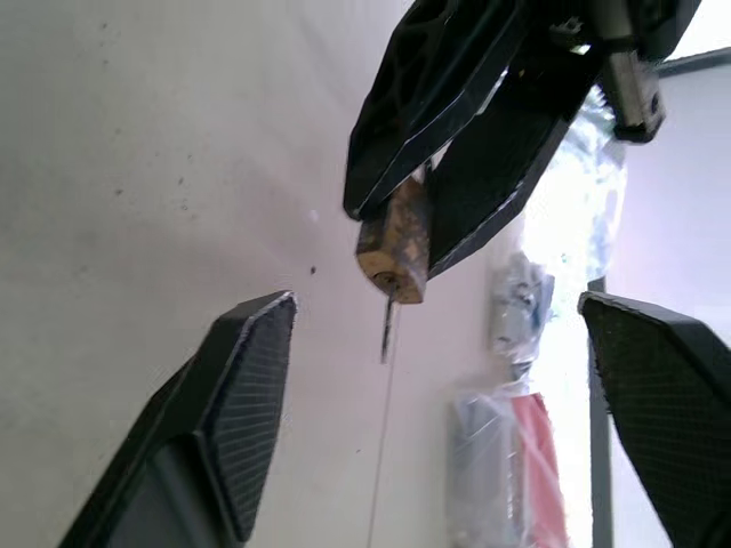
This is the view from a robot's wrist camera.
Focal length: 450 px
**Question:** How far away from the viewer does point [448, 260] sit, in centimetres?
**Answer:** 12 centimetres

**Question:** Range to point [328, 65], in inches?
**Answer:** 9 inches

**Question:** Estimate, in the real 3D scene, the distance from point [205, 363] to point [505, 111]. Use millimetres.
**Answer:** 103 millimetres

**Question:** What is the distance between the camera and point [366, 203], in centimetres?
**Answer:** 10 centimetres

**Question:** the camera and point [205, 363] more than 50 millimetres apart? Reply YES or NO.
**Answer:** YES

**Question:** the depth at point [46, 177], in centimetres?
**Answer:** 12 centimetres

